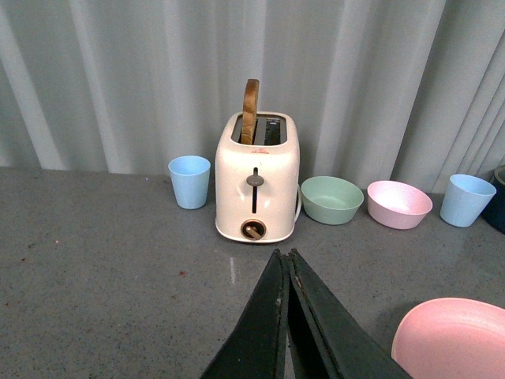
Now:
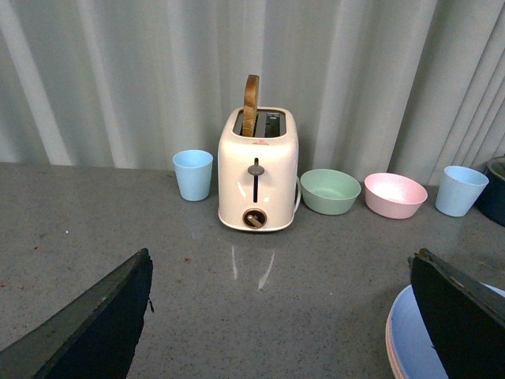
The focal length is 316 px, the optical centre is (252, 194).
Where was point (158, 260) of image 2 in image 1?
[152, 274]
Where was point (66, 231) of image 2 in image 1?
[56, 241]
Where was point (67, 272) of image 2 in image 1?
[55, 286]
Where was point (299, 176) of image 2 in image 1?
[300, 184]
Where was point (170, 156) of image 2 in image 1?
[166, 162]
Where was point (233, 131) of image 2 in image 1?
[232, 138]
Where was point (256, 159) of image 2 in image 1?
[256, 168]
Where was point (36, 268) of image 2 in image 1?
[23, 281]
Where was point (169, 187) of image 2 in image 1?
[165, 193]
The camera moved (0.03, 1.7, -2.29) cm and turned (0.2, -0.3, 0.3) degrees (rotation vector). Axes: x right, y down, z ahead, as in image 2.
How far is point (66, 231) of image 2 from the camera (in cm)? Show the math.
Match in image 1: (56, 241)
Lens distortion: small
Without the rotation = (56, 241) rotated by (-0.2, 0.3, -0.3) degrees = (58, 243)
Parallax in y = 243 - 231 = 12 px
Pixels from centre = 243 - 194 = 49 px
Depth = (focal length · move down - pixels from centre · move ahead) / parallax = (316 · 1.7 - 49 · (-2.29)) / 12 = (537.2 - (-112.21)) / 12 = 649.41 / 12 = 54.1 cm
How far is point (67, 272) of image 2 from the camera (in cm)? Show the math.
Match in image 1: (55, 286)
Lens distortion: small
Without the rotation = (55, 286) rotated by (-0.2, 0.3, -0.3) degrees = (58, 288)
Parallax in y = 288 - 272 = 16 px
Pixels from centre = 288 - 194 = 94 px
Depth = (focal length · move down - pixels from centre · move ahead) / parallax = (316 · 1.7 - 94 · (-2.29)) / 16 = (537.2 - (-215.26)) / 16 = 752.46 / 16 = 47.0 cm
